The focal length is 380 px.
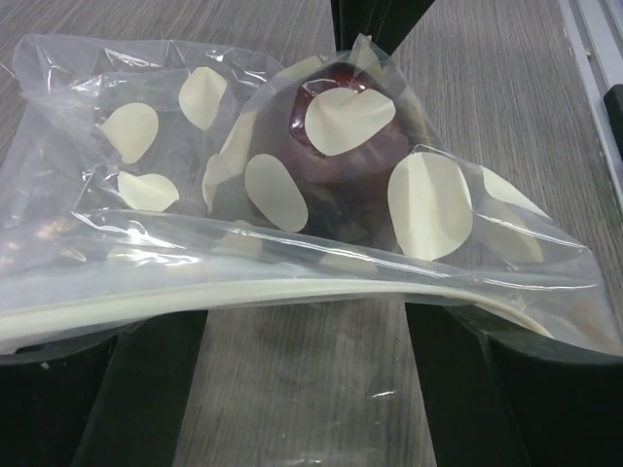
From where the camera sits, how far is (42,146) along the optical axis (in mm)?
199

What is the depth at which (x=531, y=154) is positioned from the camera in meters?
0.243

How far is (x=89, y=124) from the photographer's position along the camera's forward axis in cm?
20.3

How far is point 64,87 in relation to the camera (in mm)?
221

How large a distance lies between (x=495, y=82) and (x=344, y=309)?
21.4 centimetres

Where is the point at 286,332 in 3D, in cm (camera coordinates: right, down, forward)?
(-1.1, 4.3, 17.0)

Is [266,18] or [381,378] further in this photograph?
[266,18]

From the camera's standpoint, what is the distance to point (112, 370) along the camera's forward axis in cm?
7.5

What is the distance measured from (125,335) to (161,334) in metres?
0.016

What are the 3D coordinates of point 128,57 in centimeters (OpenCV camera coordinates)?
(-11.8, -11.3, 24.2)

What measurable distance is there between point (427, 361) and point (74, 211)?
166 millimetres

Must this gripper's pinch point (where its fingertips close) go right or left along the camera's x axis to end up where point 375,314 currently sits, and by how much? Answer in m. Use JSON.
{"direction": "right", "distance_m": 0.032}

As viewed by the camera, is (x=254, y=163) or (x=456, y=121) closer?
(x=254, y=163)

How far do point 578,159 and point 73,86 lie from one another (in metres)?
0.315

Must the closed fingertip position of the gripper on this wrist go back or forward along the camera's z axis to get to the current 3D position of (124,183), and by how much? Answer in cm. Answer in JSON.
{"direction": "forward", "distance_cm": 3.4}

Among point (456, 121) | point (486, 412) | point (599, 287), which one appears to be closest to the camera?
point (486, 412)

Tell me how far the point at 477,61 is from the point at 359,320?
229 millimetres

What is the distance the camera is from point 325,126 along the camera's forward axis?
0.116 meters

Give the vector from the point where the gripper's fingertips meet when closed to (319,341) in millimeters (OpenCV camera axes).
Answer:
(6, 30, 19)

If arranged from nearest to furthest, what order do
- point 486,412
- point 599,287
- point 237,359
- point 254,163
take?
point 486,412, point 254,163, point 237,359, point 599,287

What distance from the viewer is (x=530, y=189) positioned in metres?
0.227

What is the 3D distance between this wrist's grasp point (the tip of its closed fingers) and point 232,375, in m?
0.052

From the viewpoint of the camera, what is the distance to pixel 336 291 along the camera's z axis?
9.1cm

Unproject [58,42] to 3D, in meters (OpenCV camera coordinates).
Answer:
(-0.167, -0.127, 0.249)

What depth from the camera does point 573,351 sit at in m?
0.073

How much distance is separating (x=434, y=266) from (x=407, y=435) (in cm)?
9.0
